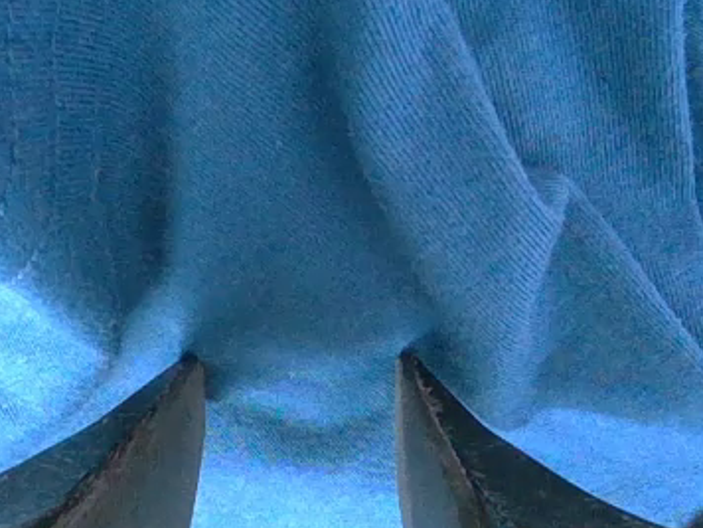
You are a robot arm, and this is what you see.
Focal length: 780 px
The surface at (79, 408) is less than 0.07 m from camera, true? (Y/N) N.
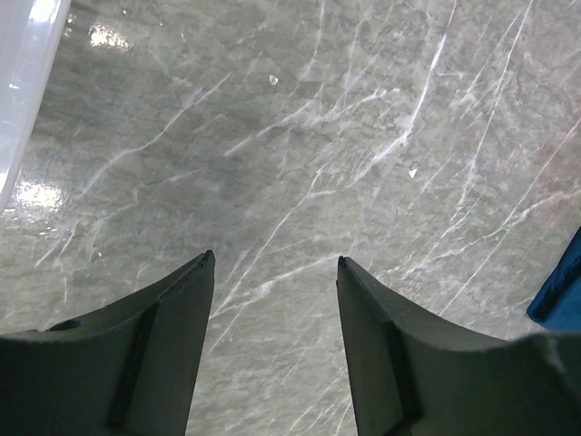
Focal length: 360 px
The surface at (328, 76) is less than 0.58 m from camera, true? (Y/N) Y.
